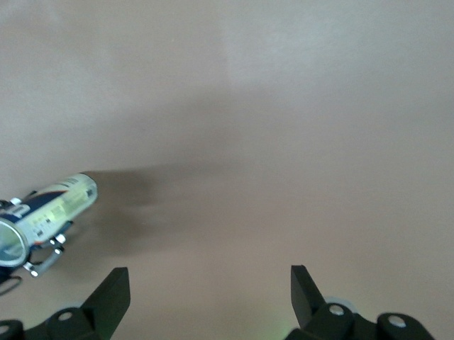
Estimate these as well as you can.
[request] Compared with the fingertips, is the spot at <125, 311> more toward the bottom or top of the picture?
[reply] bottom
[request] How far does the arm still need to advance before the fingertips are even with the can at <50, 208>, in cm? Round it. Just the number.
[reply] 28
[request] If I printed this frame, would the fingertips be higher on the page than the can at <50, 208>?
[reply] no
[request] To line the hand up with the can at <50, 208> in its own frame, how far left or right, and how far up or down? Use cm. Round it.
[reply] 27 to the left and 3 down
